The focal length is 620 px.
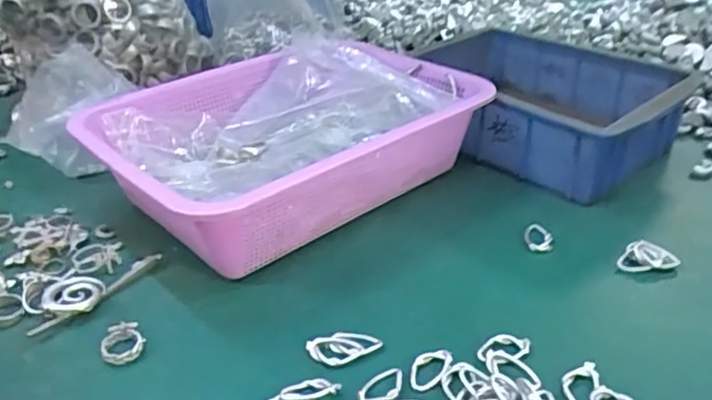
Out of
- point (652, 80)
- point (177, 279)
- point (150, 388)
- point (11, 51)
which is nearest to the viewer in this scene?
point (150, 388)

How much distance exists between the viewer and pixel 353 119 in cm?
53.3

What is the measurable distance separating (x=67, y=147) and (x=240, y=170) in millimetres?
192

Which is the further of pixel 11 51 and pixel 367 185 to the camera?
pixel 11 51

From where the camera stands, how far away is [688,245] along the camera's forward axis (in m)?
0.463

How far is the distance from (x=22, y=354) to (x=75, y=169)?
0.774 feet

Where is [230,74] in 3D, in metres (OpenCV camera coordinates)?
(-0.116, -0.116, 0.573)

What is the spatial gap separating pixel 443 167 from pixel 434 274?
0.470 feet

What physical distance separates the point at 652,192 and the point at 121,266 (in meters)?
0.430

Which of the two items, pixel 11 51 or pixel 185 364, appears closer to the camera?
pixel 185 364

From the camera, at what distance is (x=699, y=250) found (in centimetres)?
45.8

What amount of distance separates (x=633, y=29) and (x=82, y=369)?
65.4 cm

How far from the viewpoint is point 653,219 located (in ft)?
1.622

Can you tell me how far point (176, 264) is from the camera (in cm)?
44.7

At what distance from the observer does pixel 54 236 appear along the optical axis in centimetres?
48.0

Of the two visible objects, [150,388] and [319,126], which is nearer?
[150,388]

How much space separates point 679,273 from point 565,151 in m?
0.127

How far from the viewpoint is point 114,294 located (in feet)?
1.390

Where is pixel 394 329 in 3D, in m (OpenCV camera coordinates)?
(0.024, 0.081, 0.391)

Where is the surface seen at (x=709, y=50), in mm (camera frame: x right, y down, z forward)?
(371, -157, 652)

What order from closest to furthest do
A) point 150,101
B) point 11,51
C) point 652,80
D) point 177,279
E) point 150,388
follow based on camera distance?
point 150,388 → point 177,279 → point 150,101 → point 652,80 → point 11,51

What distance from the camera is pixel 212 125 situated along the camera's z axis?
1.791 feet

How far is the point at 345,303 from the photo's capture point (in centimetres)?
40.8
